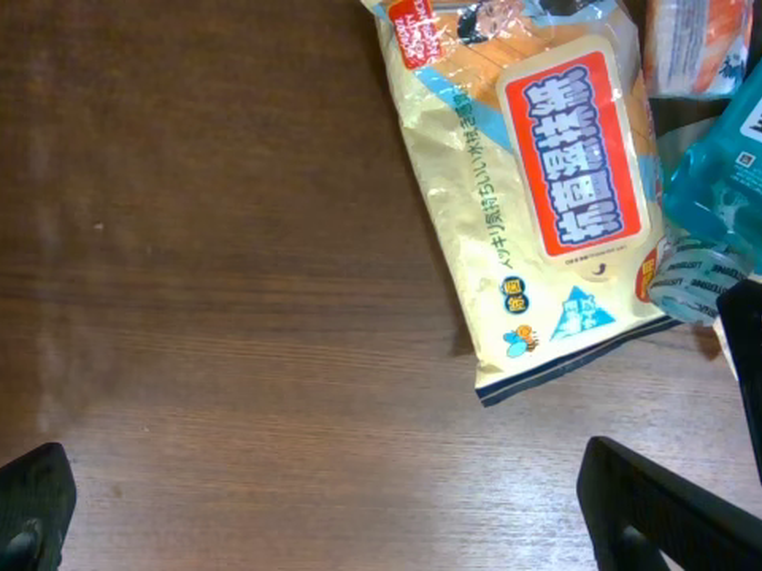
Tell me whether the yellow packet at pixel <513, 70> sits left of the fingers. (Y/N) N
How far ahead of your fingertips is the yellow packet at pixel <513, 70>, counting only the way the gripper faces? In millimetres, please. 182mm
